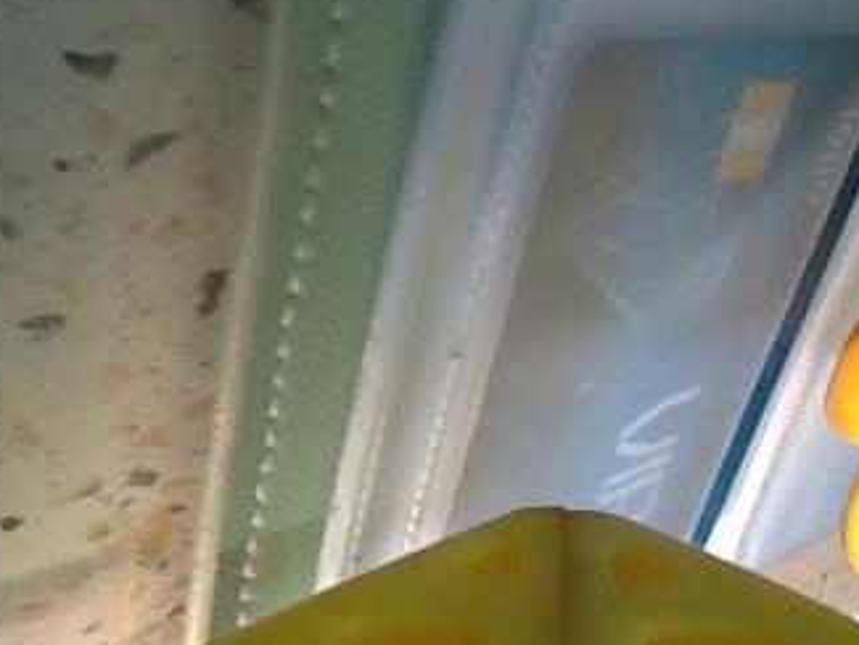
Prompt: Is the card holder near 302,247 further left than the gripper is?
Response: yep

